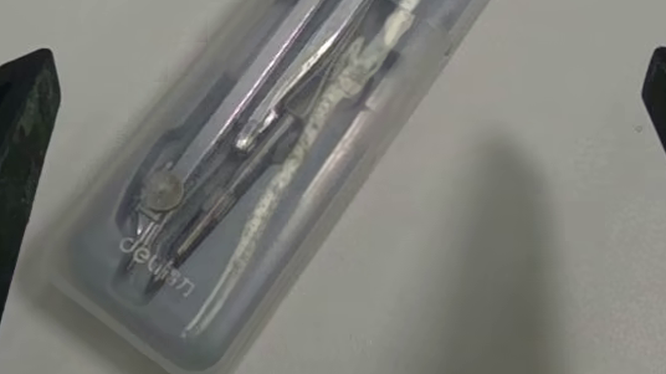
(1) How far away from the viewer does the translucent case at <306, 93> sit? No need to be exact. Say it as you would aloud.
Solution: Sixteen centimetres.
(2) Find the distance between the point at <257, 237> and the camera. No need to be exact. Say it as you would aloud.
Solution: Fifteen centimetres.
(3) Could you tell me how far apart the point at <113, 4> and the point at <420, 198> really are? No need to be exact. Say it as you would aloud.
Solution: Eight centimetres.
